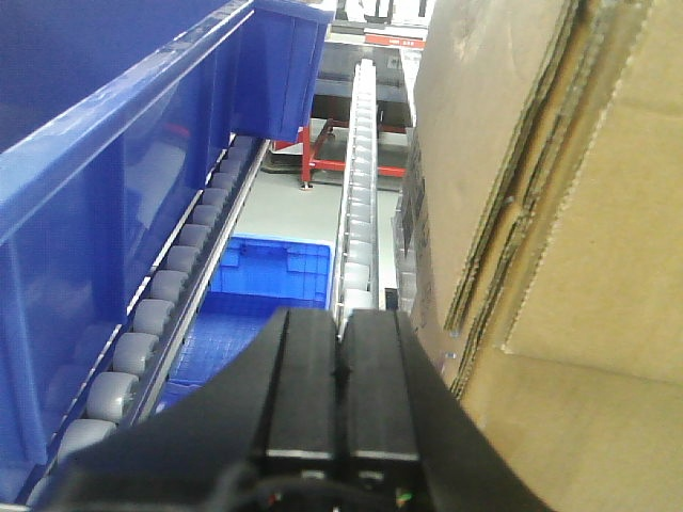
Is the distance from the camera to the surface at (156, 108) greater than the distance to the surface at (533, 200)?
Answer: yes
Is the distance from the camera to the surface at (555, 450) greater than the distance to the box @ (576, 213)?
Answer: yes
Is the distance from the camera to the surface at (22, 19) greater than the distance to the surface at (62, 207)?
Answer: yes
